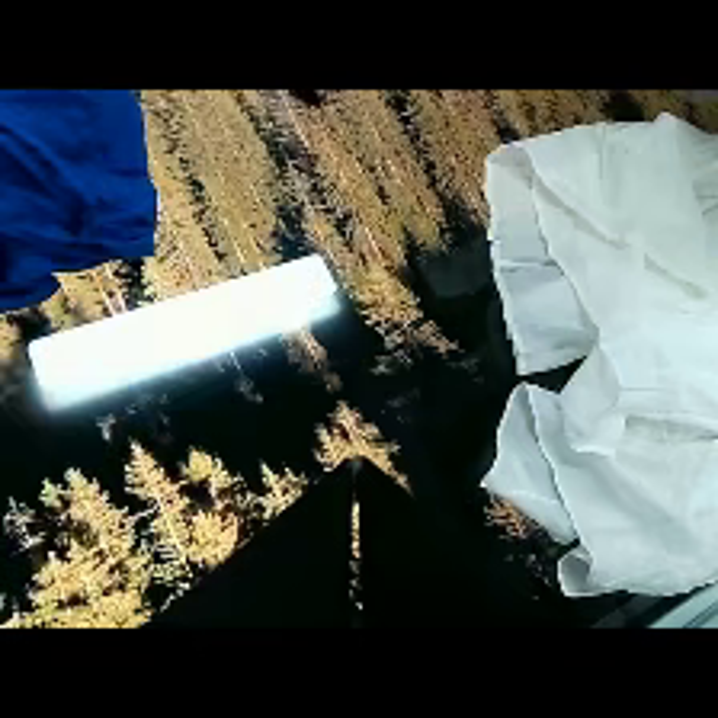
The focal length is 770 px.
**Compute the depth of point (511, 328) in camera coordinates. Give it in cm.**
65.8

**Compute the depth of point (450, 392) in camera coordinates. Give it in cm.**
62.6

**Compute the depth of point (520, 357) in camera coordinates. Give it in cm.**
65.3

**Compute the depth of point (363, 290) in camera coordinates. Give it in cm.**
63.6

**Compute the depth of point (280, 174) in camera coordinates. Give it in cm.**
65.2

